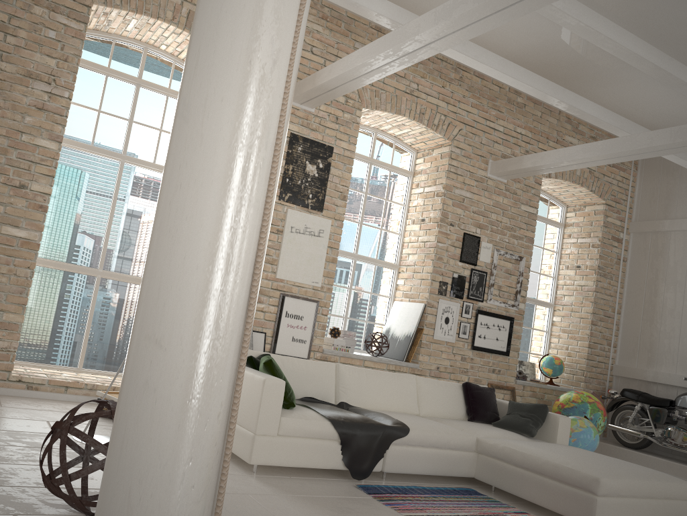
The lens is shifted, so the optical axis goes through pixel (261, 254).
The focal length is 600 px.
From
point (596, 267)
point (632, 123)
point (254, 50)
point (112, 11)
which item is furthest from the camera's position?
point (596, 267)

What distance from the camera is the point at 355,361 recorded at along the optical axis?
704 cm

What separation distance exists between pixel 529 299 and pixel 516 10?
6141mm

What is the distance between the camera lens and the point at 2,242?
5344 mm

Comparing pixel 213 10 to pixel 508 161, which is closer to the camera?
pixel 213 10

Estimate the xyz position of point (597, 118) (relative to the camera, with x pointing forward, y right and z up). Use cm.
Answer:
(713, 401, 162)

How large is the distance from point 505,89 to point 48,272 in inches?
252

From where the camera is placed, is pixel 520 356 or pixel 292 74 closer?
pixel 292 74

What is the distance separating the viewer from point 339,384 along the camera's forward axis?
5.35 metres

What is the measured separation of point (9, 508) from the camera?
2.78 m

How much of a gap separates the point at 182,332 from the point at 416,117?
698 cm

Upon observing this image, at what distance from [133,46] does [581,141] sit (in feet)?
21.7

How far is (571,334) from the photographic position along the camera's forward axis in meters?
9.21

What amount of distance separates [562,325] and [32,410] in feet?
26.1

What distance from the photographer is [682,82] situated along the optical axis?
5.96 m

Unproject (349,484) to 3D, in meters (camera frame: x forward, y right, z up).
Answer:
(4.36, 0.65, -1.67)

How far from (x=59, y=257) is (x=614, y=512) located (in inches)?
209

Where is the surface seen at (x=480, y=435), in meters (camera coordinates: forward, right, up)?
(5.10, 1.87, -1.54)

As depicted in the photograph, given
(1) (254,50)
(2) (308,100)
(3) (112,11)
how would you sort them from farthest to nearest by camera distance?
(2) (308,100)
(3) (112,11)
(1) (254,50)

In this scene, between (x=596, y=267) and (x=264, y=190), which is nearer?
(x=264, y=190)

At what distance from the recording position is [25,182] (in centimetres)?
543

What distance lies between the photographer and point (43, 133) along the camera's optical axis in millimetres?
5513

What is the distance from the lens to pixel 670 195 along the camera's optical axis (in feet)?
29.5
